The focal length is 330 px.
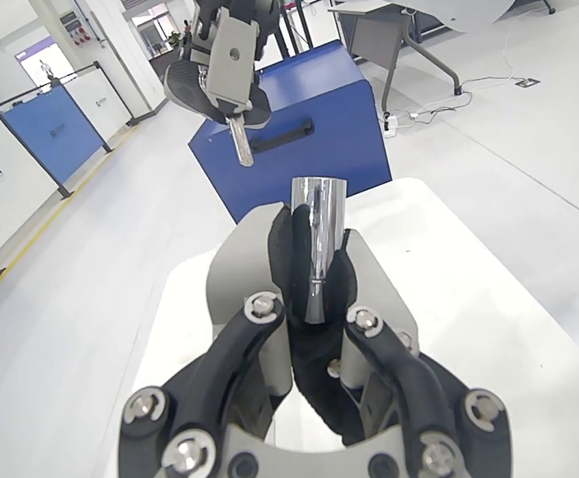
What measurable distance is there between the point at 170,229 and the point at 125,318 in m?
0.76

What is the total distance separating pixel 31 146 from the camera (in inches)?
149.92

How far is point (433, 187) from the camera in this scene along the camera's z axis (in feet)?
5.32

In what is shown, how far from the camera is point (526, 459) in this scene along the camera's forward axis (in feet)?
0.88

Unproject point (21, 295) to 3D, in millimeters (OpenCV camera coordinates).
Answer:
(-1952, 411, 2456)

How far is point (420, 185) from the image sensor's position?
65.1 cm

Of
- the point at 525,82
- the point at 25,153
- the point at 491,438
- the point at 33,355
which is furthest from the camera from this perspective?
the point at 25,153

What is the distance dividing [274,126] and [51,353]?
71.93 inches

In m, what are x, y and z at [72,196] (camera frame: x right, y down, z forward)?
(-2.557, -0.506, 4.005)

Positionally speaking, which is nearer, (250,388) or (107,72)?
(250,388)

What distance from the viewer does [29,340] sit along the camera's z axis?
1950 millimetres

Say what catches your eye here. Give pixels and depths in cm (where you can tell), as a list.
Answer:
- chrome cylinder (319, 242): 11.9 cm
- key (239, 141)

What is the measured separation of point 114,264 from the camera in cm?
226.5

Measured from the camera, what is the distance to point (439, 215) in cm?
56.3

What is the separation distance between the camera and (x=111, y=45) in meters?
5.21

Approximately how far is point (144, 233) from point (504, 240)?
225.5 cm

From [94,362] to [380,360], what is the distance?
1.86 metres

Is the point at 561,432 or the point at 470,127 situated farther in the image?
the point at 470,127
